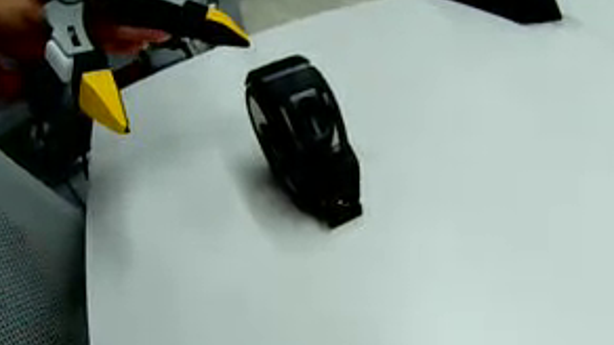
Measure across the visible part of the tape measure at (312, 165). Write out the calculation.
Physical size ≈ 10.8 cm
Edge pixels: (276, 62), (333, 225)
Size in the image = √((333 − 276)² + (225 − 62)²) = 173 px
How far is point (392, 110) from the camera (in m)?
0.37
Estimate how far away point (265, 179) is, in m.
0.32
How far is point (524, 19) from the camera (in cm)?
49.5
